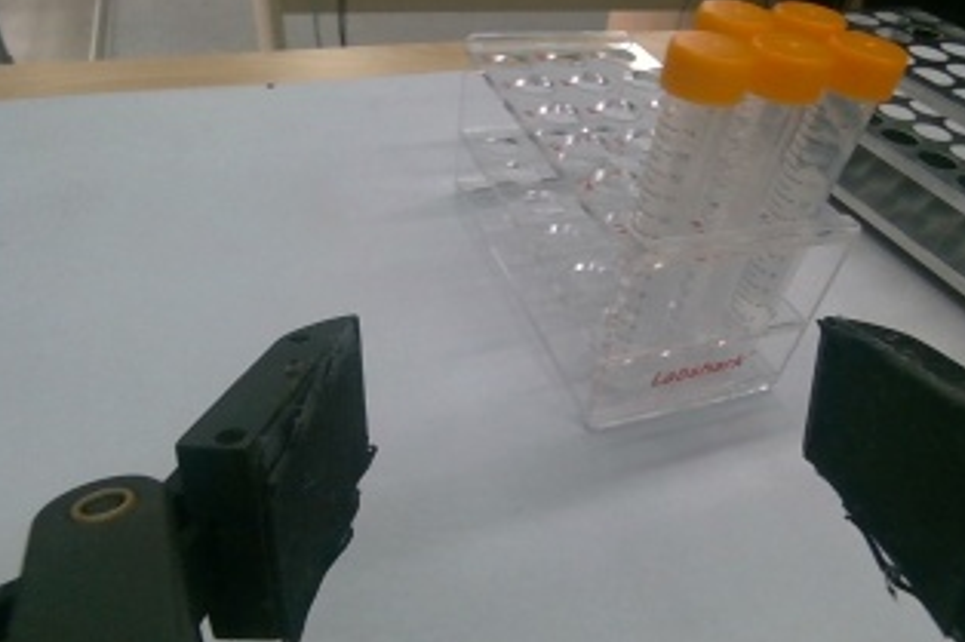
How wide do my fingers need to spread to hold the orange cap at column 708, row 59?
2.0 cm
